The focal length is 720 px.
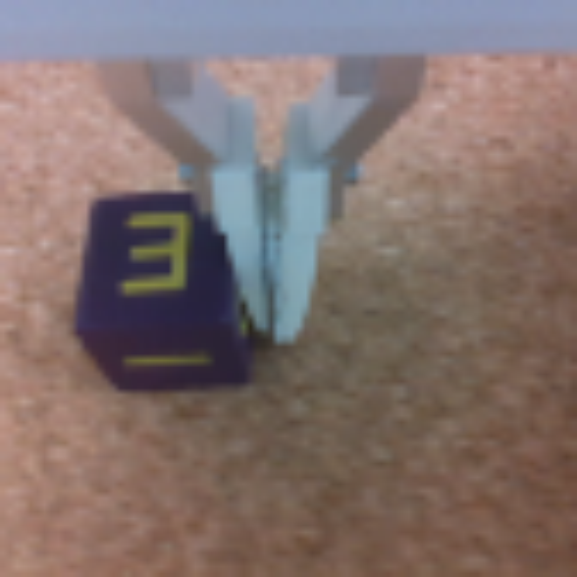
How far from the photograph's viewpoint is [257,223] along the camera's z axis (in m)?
0.21

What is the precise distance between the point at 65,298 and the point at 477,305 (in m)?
0.11

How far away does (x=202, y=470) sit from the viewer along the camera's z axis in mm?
171

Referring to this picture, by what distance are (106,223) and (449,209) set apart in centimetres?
11.1

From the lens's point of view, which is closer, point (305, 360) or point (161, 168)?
point (305, 360)

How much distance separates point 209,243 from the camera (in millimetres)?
233

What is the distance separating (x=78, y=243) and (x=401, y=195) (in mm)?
93

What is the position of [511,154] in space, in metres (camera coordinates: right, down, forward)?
(0.063, -0.039, 0.210)

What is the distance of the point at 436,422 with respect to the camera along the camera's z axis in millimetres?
172

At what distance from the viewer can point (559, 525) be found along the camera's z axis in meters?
0.16

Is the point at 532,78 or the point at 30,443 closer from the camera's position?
the point at 30,443

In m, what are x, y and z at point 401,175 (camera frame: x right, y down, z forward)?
(0.031, -0.033, 0.210)

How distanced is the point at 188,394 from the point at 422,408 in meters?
0.06

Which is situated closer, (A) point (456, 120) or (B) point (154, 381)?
(B) point (154, 381)

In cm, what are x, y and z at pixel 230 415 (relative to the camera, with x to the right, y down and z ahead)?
(-1.6, 3.1, 17.7)

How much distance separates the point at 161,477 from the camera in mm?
171

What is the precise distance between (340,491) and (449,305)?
5.6 centimetres

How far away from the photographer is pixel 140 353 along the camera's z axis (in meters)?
0.24

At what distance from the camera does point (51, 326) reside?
194mm

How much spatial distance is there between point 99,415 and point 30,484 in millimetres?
22

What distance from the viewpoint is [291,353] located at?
184 millimetres

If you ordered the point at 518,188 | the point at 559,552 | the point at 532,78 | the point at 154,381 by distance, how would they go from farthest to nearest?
1. the point at 532,78
2. the point at 518,188
3. the point at 154,381
4. the point at 559,552

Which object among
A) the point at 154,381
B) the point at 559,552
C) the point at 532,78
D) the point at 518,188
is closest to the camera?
the point at 559,552
